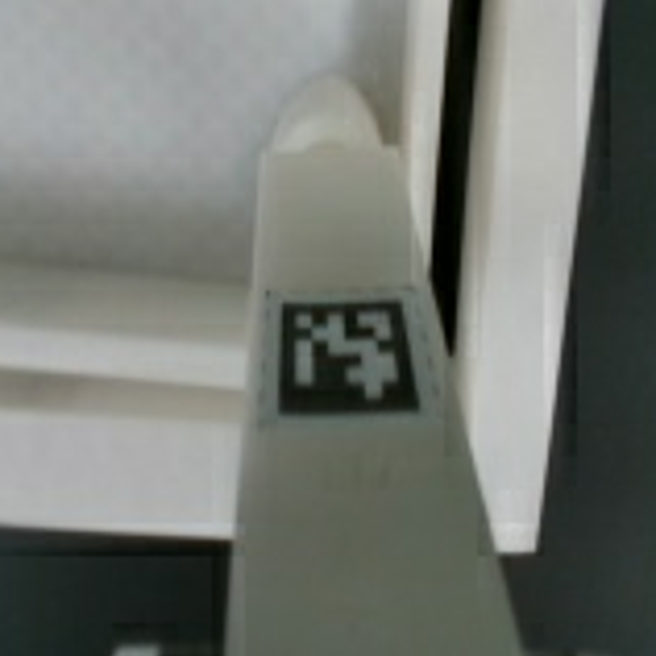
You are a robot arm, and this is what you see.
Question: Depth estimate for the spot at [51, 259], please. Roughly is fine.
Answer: Around 19 centimetres.

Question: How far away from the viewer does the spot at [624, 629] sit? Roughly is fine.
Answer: I'd say 22 centimetres.

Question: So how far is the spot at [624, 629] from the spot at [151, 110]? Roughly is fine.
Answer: It's about 18 centimetres.

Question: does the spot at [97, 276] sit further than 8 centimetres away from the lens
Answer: yes

